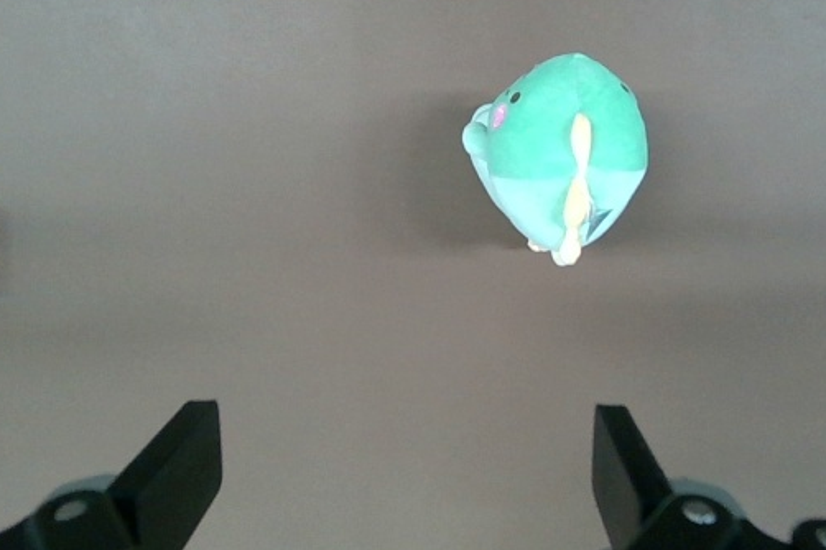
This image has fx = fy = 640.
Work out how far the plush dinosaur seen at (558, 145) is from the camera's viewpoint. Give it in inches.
14.9
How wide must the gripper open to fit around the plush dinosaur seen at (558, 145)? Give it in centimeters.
11.0
